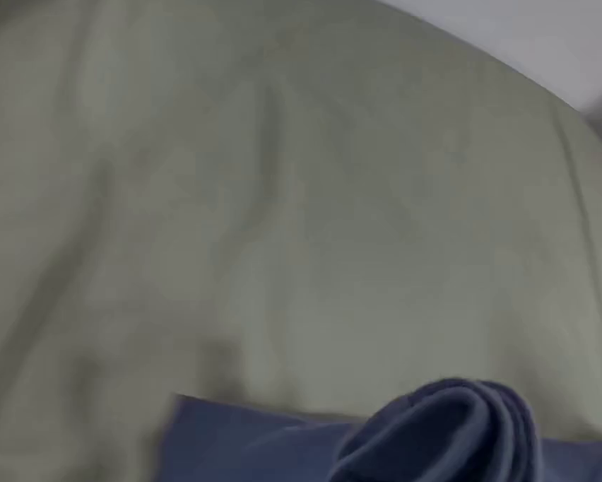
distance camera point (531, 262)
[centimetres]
37.2 centimetres.
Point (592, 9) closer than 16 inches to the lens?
No.
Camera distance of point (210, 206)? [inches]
11.6 inches.
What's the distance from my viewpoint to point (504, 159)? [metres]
0.498 metres.
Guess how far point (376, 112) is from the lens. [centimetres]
45.6 centimetres.
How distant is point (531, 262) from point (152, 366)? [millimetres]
364 millimetres.
